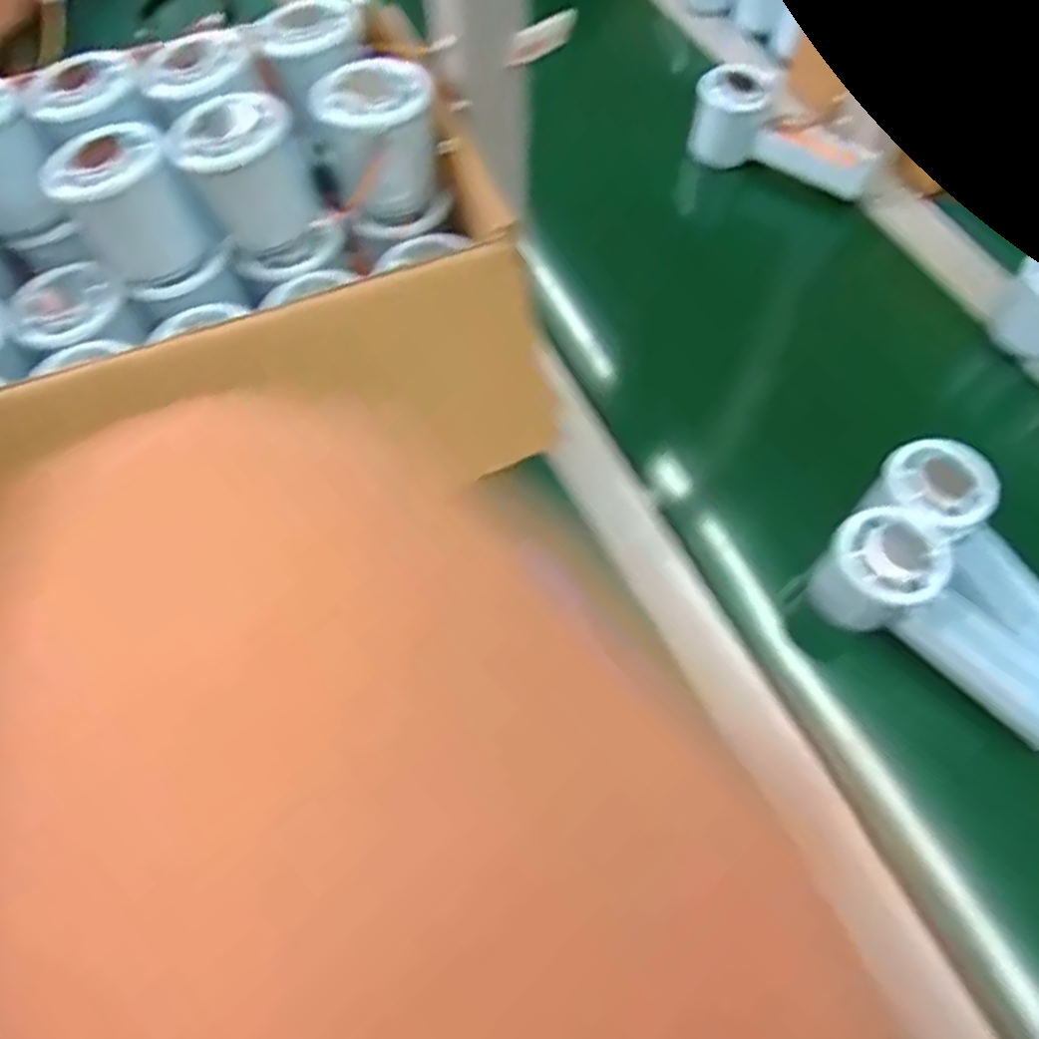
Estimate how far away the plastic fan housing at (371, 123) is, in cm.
40.3
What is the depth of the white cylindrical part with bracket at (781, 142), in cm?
61.6
